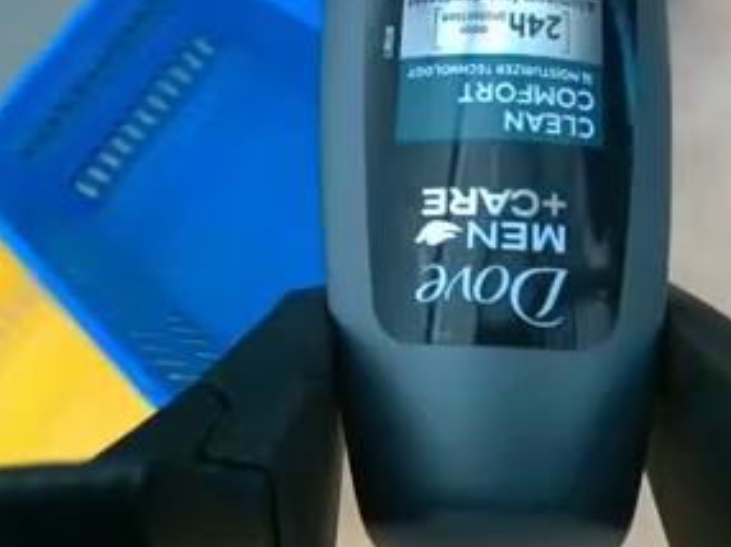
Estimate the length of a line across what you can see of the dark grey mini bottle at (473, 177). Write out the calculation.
Physical span ≈ 3.9 cm
Edge pixels: (323, 177), (668, 177)
Span in the image = 668 - 323 = 345 px
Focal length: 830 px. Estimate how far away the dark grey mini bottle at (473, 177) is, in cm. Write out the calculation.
Depth = focal length * physical span / span in the image = 830 * 3.9 / 345 = 9.4 cm
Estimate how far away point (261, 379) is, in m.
0.077
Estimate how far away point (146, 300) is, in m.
0.272
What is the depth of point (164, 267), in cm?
29.2
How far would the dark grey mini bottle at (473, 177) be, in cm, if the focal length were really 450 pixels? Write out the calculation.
Depth = focal length * physical span / span in the image = 450 * 3.9 / 345 = 5.1 cm
